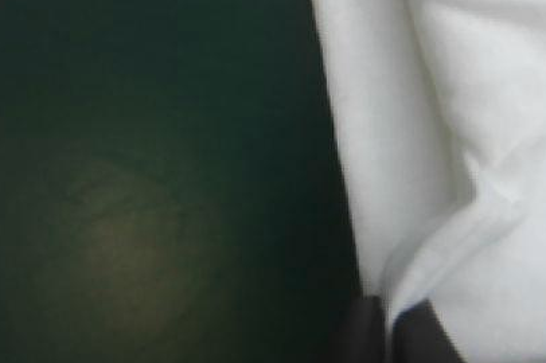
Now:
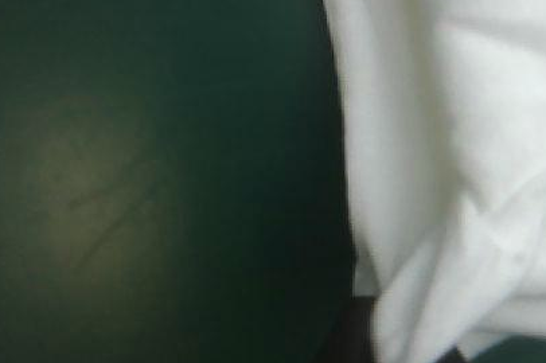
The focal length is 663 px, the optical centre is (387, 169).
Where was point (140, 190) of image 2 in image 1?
[194, 336]
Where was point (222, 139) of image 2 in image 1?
[267, 280]
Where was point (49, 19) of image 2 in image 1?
[97, 185]
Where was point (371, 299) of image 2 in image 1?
on the gripper
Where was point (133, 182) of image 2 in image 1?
[187, 329]
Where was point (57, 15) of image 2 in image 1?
[104, 181]
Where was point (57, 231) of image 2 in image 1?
out of view
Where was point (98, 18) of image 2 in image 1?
[143, 179]
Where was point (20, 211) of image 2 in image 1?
out of view
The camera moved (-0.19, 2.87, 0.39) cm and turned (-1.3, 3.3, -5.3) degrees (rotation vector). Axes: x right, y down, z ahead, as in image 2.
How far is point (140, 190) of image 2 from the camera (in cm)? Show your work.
Same point in image 1: (194, 336)
Lens distortion: small
With the camera's turn undone = (194, 336) rotated by (1.3, -3.3, 5.3) degrees = (139, 303)
Disparity in y = 303 - 190 = 113 px
Pixels from centre = 303 - 169 = 134 px
Depth = (focal length * move down - pixels from centre * move ahead) / disparity = (663 * 2.87 - 134 * 0.39) / 113 = (1902.81 - 52.26) / 113 = 1850.55 / 113 = 16.4 cm
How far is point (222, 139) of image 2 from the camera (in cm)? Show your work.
Same point in image 1: (267, 280)
Lens distortion: small
With the camera's turn undone = (267, 280) rotated by (1.3, -3.3, 5.3) degrees = (218, 252)
Disparity in y = 252 - 139 = 113 px
Pixels from centre = 252 - 169 = 83 px
Depth = (focal length * move down - pixels from centre * move ahead) / disparity = (663 * 2.87 - 83 * 0.39) / 113 = (1902.81 - 32.37) / 113 = 1870.44 / 113 = 16.6 cm
